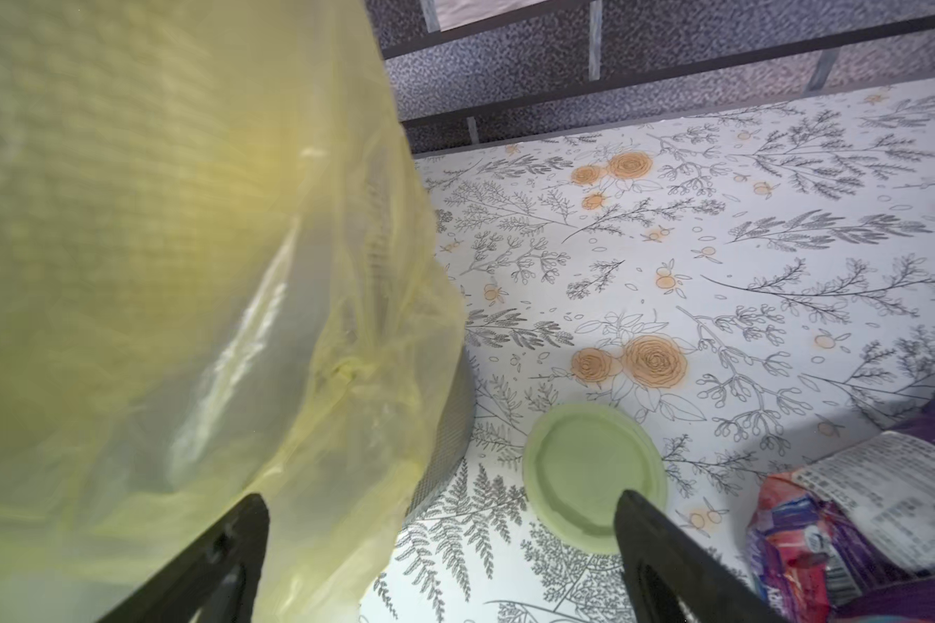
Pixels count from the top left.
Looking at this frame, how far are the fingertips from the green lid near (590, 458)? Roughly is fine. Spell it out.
Six inches.
